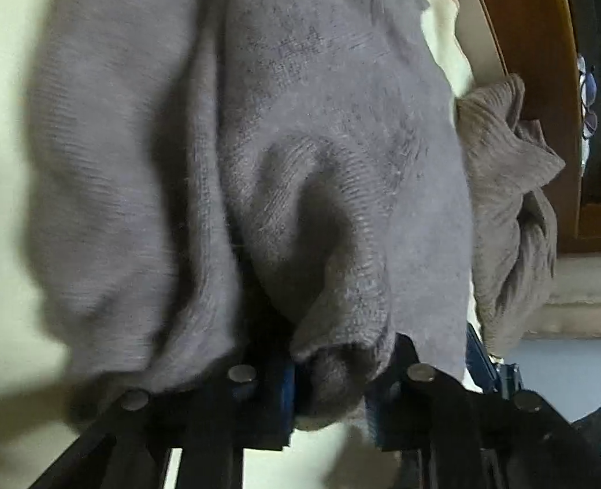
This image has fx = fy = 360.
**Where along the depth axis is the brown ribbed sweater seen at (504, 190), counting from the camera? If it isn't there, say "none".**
13.4 in.

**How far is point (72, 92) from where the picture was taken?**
3.0 in.

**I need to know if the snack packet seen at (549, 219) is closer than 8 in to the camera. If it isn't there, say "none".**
none

